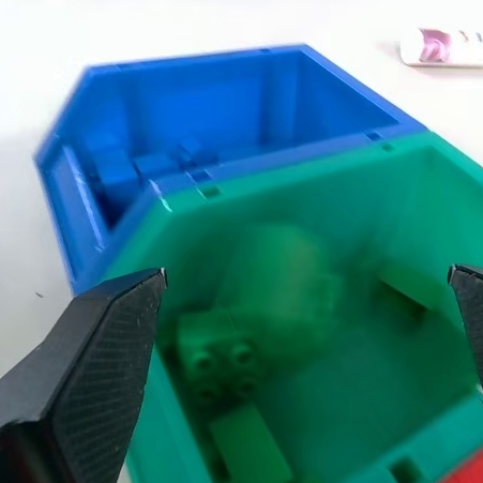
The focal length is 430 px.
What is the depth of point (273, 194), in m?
0.171
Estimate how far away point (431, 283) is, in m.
0.219
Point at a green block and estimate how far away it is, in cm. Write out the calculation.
Position in the image: (258, 468)
Opposite edges: (226, 466), (274, 442)
Size in the image = sqrt((274 - 226)^2 + (466 - 442)^2) = 54 px
Actual size: about 1.9 cm
Depth = focal length * actual size / size in the image = 430 * 1.9 / 54 = 15.1 cm
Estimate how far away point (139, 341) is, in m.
0.084
